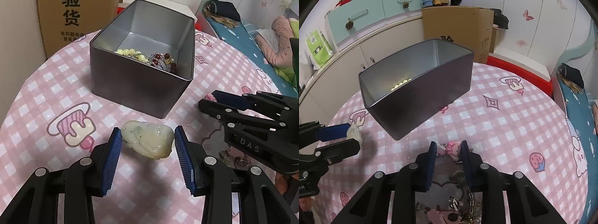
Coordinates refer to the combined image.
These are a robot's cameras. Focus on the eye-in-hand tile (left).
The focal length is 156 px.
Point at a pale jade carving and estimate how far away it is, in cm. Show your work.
Location: (148, 140)
Edge pixels: (144, 156), (149, 122)
Apparent span = sqrt((149 - 144)^2 + (156 - 122)^2) = 34 px
Actual span: about 2.8 cm
Depth = focal length * actual span / apparent span = 156 * 2.8 / 34 = 12.8 cm
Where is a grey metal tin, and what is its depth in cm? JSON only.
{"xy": [143, 87], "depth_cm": 14.3}
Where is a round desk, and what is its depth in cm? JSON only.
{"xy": [30, 103], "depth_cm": 14.2}
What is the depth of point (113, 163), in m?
0.089
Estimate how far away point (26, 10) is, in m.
0.523
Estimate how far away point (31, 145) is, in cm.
11.9
